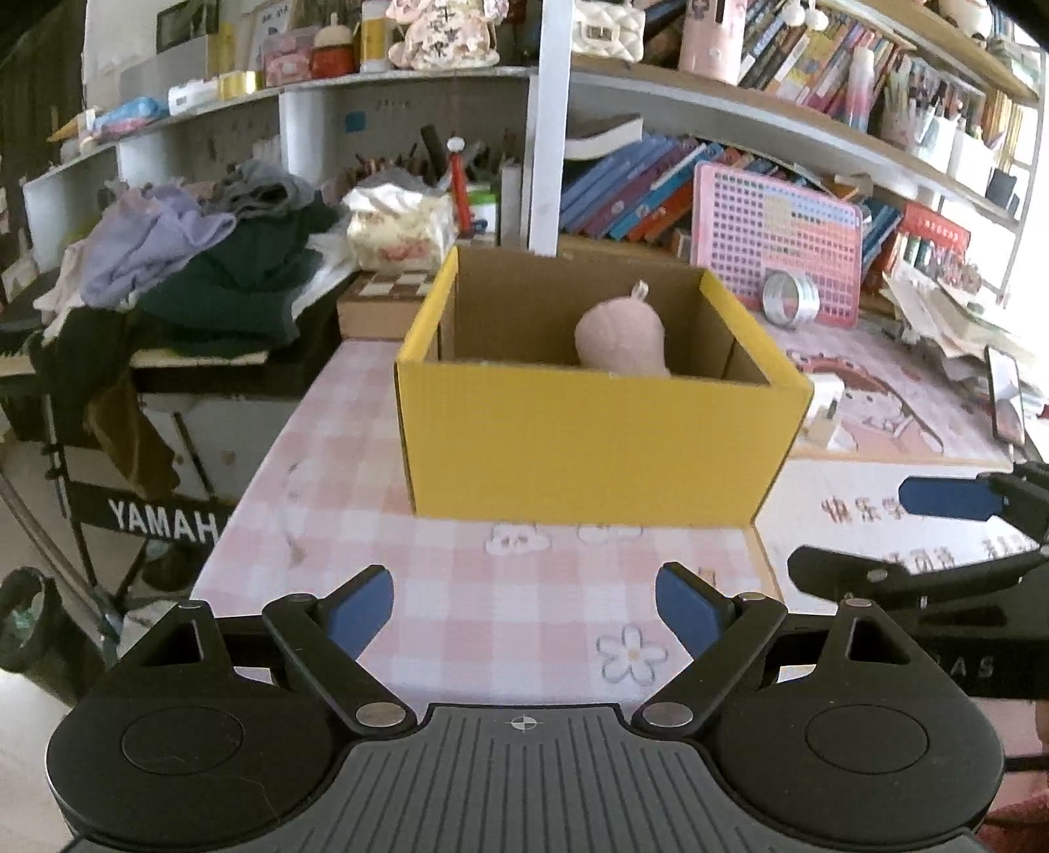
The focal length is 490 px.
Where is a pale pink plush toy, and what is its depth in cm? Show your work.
Position in the image: (621, 332)
Edges: (575, 337), (663, 327)
Size in pixels = sqrt((663 - 575)^2 + (337 - 327)^2) = 89 px
Physical size ≈ 7.7 cm
Depth = focal length * physical size / size in pixels = 490 * 7.7 / 89 = 42.4 cm
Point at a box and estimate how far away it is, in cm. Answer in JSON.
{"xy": [508, 430], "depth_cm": 27.3}
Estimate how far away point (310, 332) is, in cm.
47.8
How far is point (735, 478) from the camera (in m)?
0.299
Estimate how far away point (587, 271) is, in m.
0.420
